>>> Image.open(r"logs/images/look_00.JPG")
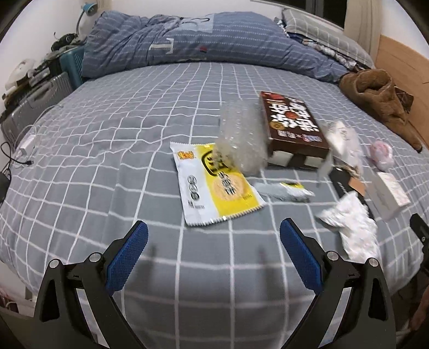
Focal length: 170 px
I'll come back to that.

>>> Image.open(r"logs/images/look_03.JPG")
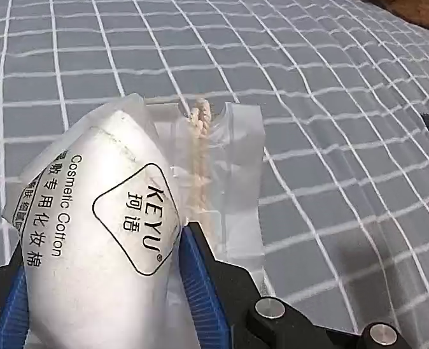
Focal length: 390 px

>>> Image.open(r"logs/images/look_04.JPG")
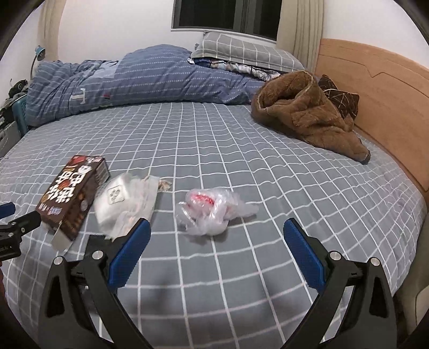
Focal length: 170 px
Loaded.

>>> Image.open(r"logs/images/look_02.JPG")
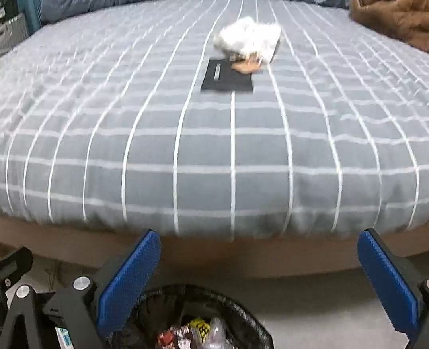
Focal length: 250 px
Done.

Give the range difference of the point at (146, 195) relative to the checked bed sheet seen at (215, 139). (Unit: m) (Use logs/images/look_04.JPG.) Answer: Around -0.218m.
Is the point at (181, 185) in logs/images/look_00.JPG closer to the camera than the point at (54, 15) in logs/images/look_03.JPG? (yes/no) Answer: Yes.
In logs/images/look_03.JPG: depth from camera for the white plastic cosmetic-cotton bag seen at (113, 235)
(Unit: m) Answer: Around 0.095m.
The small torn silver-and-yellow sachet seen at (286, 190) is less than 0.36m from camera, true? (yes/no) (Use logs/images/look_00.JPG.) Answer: Yes.
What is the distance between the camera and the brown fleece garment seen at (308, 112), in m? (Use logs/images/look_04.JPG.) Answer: Around 0.449m.
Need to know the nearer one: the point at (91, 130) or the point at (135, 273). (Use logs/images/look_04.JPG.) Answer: The point at (135, 273).
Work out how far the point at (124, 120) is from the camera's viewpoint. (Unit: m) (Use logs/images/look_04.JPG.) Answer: Around 0.528m.
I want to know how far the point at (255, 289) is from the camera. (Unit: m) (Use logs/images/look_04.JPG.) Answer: Around 0.153m.
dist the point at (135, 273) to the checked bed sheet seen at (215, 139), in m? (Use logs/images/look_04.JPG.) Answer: Around 0.359m.
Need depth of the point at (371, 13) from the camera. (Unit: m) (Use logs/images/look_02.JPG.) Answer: Around 0.491m.
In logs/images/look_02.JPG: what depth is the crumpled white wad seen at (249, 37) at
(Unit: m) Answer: Around 0.334m.
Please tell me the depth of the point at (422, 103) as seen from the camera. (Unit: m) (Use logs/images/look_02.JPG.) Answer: Around 0.250m.
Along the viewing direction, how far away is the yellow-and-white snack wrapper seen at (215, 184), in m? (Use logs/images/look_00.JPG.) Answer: Around 0.193m.
